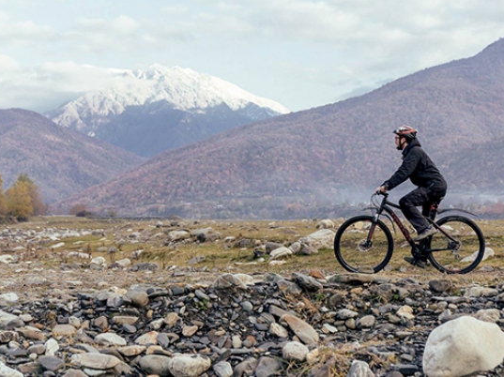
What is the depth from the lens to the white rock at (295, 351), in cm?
662.5
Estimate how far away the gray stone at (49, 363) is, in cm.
627.7
